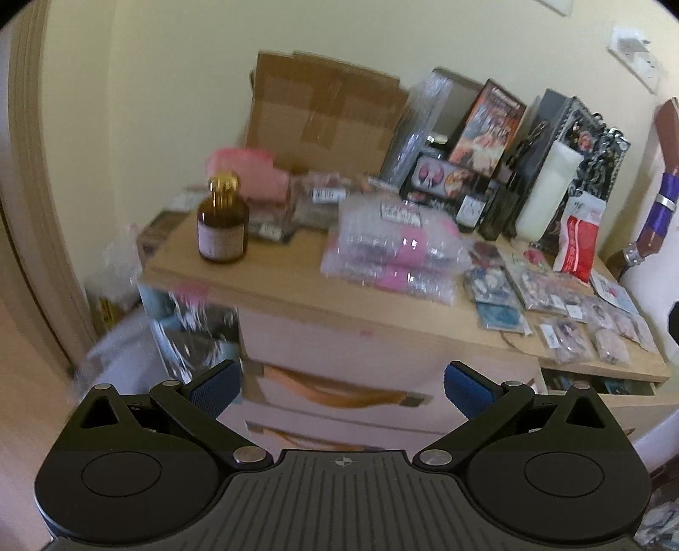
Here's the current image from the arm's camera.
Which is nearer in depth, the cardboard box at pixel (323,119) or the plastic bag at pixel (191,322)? plastic bag
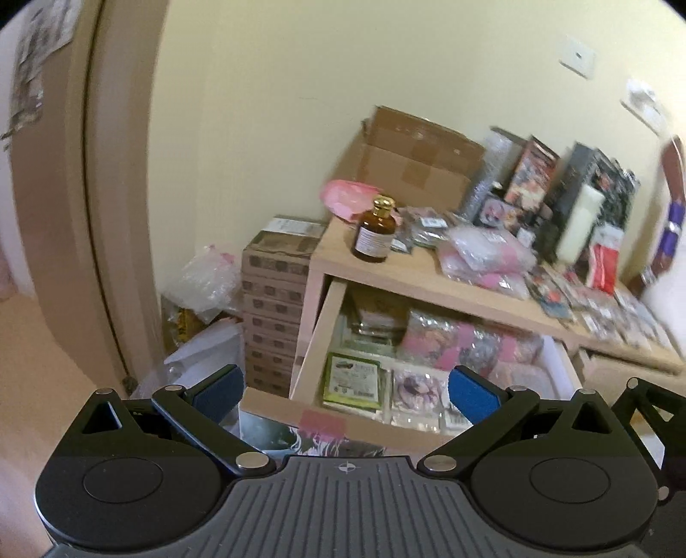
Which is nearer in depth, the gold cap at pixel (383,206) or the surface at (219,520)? surface at (219,520)
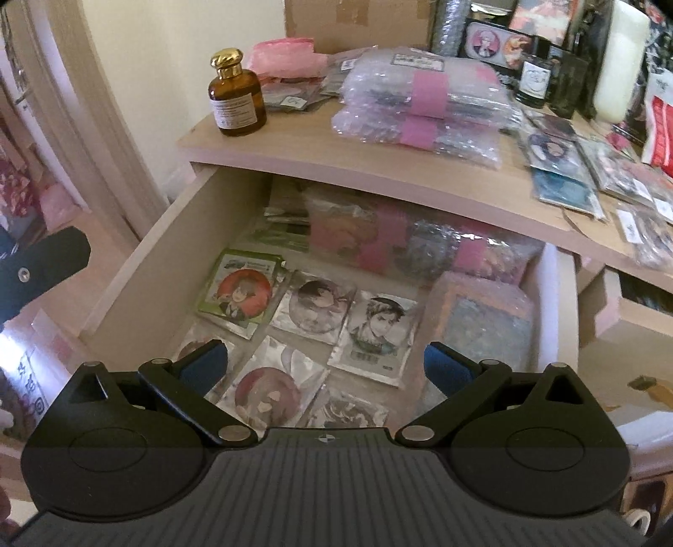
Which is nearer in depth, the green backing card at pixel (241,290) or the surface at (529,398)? surface at (529,398)
